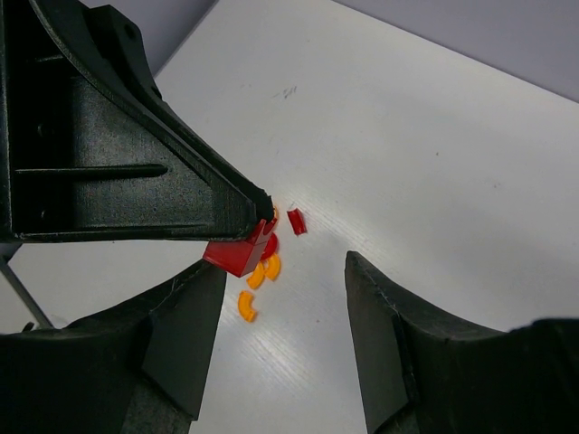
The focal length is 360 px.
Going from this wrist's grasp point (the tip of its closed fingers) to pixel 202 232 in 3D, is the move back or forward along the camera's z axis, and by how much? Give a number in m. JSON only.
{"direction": "back", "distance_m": 0.028}

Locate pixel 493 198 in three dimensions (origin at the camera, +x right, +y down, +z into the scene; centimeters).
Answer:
(24.4, -2.1, 43.7)

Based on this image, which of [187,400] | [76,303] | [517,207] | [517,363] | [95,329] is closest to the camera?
[517,363]

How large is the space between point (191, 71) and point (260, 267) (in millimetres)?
380

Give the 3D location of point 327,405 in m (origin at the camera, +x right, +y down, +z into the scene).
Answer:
(0.037, 0.229, 0.424)

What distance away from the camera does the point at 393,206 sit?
1.533ft

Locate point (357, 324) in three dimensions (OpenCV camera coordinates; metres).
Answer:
(0.020, 0.035, 0.114)

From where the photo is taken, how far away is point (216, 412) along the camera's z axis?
45.7cm

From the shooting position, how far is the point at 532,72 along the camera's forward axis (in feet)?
1.48

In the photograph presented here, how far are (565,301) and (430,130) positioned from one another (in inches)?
10.16

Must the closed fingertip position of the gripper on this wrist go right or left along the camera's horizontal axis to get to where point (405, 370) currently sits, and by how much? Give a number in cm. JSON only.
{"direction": "right", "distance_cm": 2.5}

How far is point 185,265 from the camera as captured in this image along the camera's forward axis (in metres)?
0.53

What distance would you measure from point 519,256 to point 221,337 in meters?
0.39

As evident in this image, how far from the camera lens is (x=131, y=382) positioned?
0.220 feet

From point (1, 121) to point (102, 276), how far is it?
1.683 ft

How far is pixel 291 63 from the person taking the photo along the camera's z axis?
574 mm

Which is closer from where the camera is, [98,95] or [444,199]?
[98,95]

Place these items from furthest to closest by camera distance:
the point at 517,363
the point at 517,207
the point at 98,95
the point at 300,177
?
1. the point at 300,177
2. the point at 517,207
3. the point at 98,95
4. the point at 517,363

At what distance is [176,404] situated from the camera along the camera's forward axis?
0.09 m

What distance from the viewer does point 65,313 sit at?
563 mm

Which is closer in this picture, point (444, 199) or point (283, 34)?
point (444, 199)

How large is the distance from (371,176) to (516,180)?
177mm

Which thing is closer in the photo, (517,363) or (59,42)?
(517,363)

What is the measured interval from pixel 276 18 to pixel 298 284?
1.491 feet

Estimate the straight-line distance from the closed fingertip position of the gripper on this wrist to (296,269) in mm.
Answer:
335

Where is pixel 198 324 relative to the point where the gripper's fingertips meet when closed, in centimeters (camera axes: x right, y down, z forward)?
(-2.5, 1.6, -3.9)

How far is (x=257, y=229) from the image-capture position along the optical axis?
12.7 centimetres
